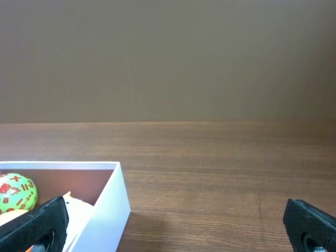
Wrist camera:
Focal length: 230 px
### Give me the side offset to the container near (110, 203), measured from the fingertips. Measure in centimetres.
8.8 centimetres left.

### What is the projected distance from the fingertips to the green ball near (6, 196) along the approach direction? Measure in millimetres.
The green ball near (6, 196) is 146 millimetres ahead.

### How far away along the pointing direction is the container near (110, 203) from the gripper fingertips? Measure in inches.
5.5 inches from the fingertips.

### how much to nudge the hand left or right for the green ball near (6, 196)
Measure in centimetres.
Estimate: 22.1 centimetres left.

